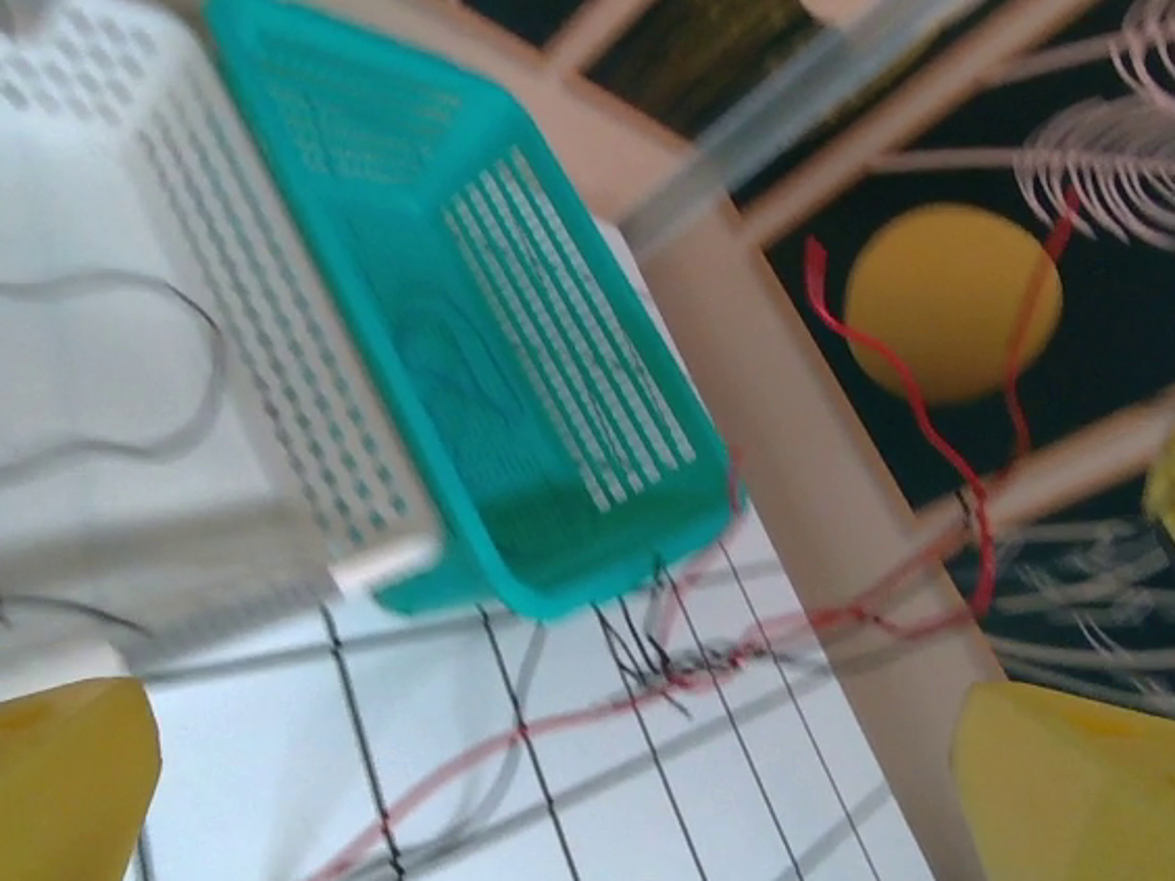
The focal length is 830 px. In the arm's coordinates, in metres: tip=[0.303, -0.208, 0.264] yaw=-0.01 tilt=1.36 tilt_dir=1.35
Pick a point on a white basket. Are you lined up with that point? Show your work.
White basket: pixel (61, 136)
Going straight down, the gripper lands: below the image
Offset right in the image ~ -0.115 m
Offset up in the image ~ 0.346 m
Image right, in the arm's axes = (cos(yaw), sin(yaw)) = (cos(-0.01), sin(-0.01)) = (1.000, -0.010)
Image up, in the arm's axes = (-sin(yaw), cos(yaw)) = (0.010, 1.000)
Move = offset right * image right + offset up * image up = -0.115 * (1.000, -0.010) + 0.346 * (0.010, 1.000) = (-0.112, 0.347) m
Goal = tip + move = (0.303, -0.208) + (-0.112, 0.347) = (0.191, 0.139) m
Distance to move = sqrt((-0.112)**2 + 0.347**2) = 0.365 m
Lined up (within 0.02 m)? 0.365 >= 0.02, so no
